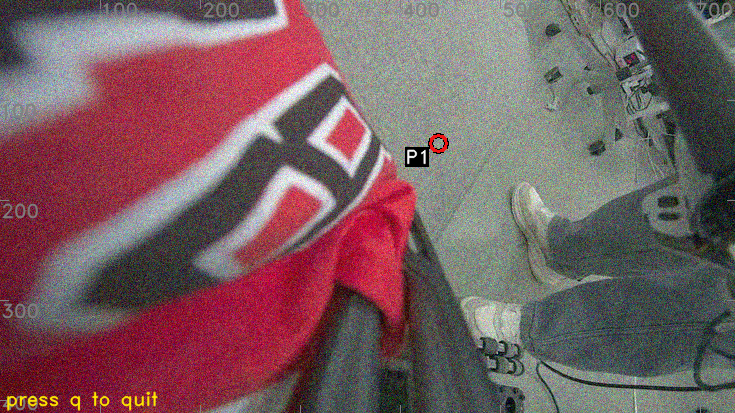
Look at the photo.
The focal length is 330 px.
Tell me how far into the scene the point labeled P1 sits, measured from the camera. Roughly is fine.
21 centimeters
